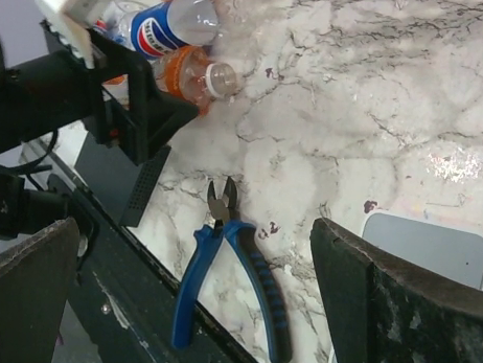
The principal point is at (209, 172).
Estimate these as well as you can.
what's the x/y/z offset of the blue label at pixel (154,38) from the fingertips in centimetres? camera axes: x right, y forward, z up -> -4.8, 25.0, 15.0
